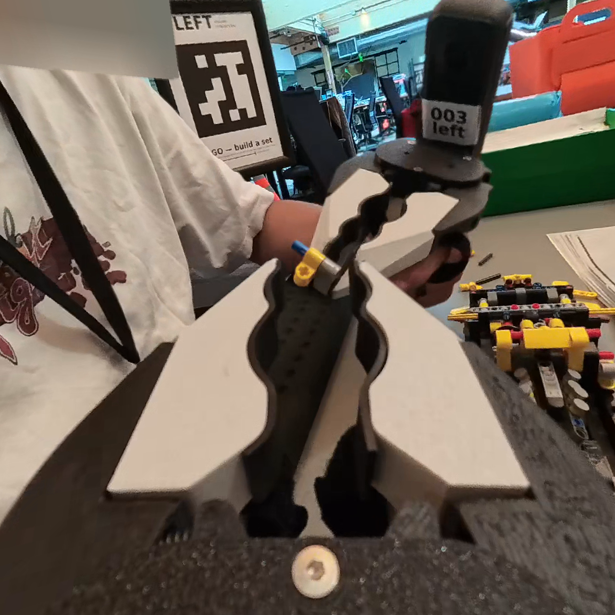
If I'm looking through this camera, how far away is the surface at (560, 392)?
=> Measured from the camera, the surface at (560, 392) is 8.2 inches away.
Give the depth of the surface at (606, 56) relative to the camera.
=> The surface at (606, 56) lies at roughly 45.2 inches from the camera.
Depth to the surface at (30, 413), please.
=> From where the picture was taken, the surface at (30, 413) is about 10.6 inches away.
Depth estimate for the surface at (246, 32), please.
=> From the viewpoint of this photo, the surface at (246, 32) is 29.1 inches away.
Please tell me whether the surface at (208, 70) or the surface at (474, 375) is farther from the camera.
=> Comparing how far the surface at (208, 70) and the surface at (474, 375) are from the camera, the farther is the surface at (208, 70).
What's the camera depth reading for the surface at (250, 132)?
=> Judging by eye, the surface at (250, 132) is 31.2 inches from the camera.
